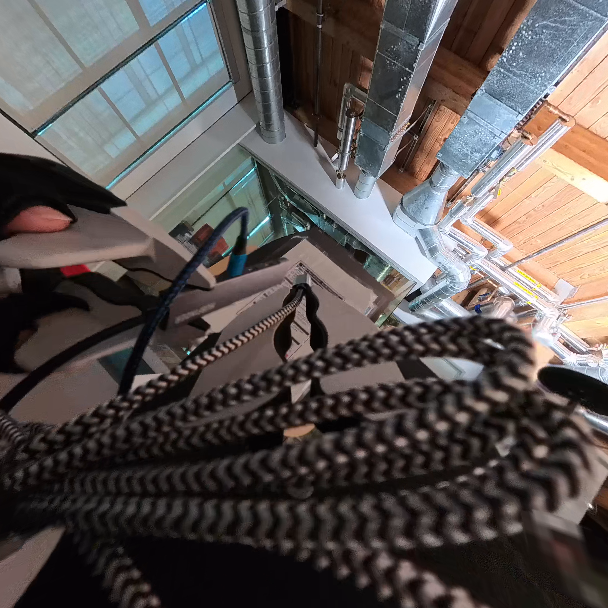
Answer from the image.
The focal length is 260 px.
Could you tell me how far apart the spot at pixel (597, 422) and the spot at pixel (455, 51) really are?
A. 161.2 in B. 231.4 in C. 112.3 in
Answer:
A. 161.2 in
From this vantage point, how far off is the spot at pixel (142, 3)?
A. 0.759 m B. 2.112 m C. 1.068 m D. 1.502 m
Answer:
B. 2.112 m
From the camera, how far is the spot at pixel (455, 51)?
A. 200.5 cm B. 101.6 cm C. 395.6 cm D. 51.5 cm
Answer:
A. 200.5 cm
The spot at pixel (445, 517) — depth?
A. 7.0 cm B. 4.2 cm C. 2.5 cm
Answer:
B. 4.2 cm
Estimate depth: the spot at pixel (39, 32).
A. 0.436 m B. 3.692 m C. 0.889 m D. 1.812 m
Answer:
D. 1.812 m
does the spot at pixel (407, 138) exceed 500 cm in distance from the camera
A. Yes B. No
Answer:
B. No
